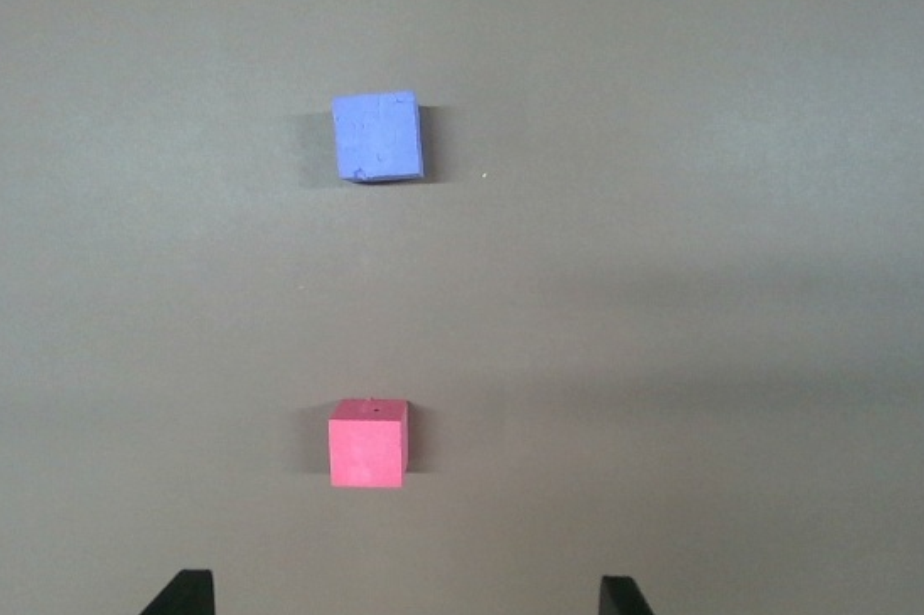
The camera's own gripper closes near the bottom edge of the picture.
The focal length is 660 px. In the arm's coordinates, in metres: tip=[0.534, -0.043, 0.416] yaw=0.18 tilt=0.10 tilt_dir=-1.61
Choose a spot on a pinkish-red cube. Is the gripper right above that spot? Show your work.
Pinkish-red cube: at (366, 427)
Going straight down, the gripper lands at: (447, 347)
Gap right in the image ≈ -0.066 m
Gap up in the image ≈ -0.056 m
Image right, in the arm's axes = (cos(yaw), sin(yaw)) = (cos(0.18), sin(0.18)) = (0.984, 0.179)
Image up, in the arm's axes = (-sin(yaw), cos(yaw)) = (-0.179, 0.984)
Move = gap right · image right + gap up · image up = -0.066 · (0.984, 0.179) + (-0.056) · (-0.179, 0.984) = (-0.055, -0.067) m
New position = tip + move = (0.534, -0.043) + (-0.055, -0.067) = (0.479, -0.110) m
Distance to move = √((-0.055)² + (-0.067)²) = 0.087 m
Lined up (within 0.02 m)? 0.087 ≥ 0.02, so no
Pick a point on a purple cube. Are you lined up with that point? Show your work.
Purple cube: at (378, 127)
Going straight down, the gripper lands at: (447, 347)
Gap right in the image ≈ -0.046 m
Gap up in the image ≈ 0.176 m
Image right, in the arm's axes = (cos(yaw), sin(yaw)) = (cos(0.18), sin(0.18)) = (0.984, 0.179)
Image up, in the arm's axes = (-sin(yaw), cos(yaw)) = (-0.179, 0.984)
Move = gap right · image right + gap up · image up = -0.046 · (0.984, 0.179) + 0.176 · (-0.179, 0.984) = (-0.077, 0.165) m
New position = tip + move = (0.534, -0.043) + (-0.077, 0.165) = (0.457, 0.122) m
Distance to move = √((-0.077)² + 0.165²) = 0.182 m
Lined up (within 0.02 m)? 0.182 ≥ 0.02, so no
